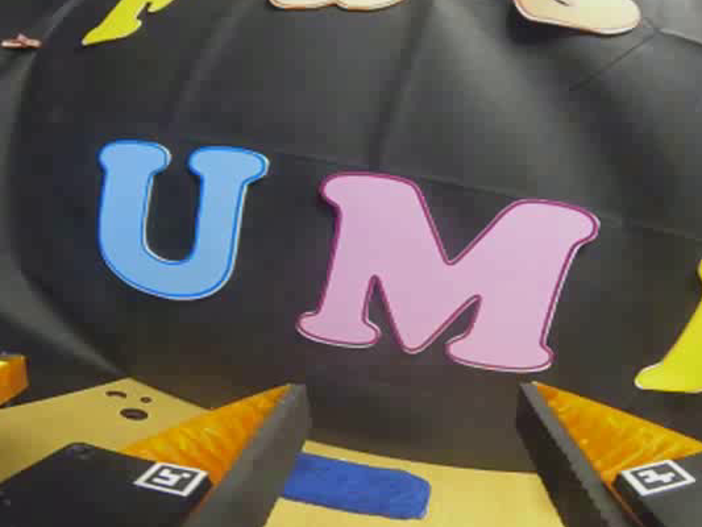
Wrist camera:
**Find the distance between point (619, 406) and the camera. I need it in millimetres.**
494 mm

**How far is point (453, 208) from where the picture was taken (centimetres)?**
49.8 cm

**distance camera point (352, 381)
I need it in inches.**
22.8 in

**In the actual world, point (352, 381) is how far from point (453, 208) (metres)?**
0.321 m

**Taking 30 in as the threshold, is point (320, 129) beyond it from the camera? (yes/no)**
no

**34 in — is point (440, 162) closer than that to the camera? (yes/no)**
yes

